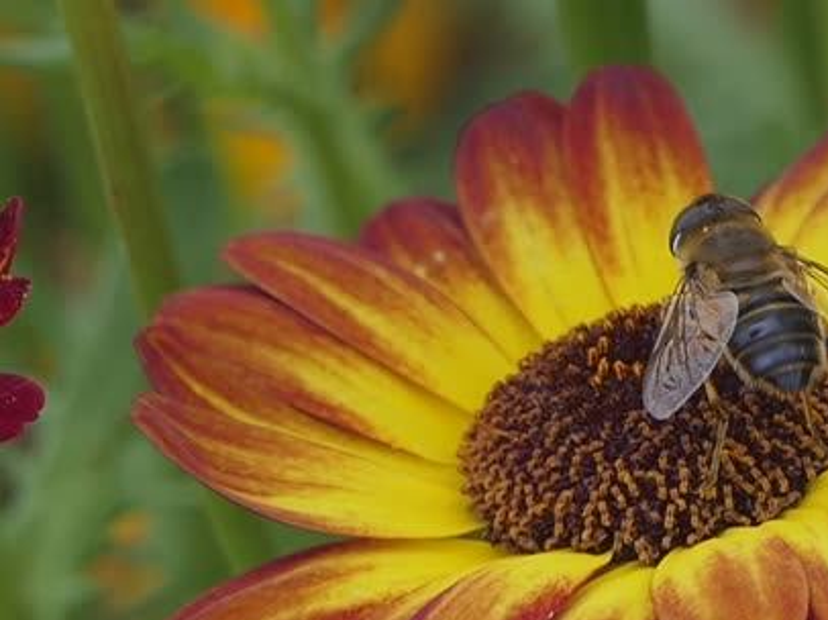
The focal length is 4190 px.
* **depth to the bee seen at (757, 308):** 24 cm
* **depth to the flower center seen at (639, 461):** 24 cm
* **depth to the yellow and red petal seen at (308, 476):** 24 cm
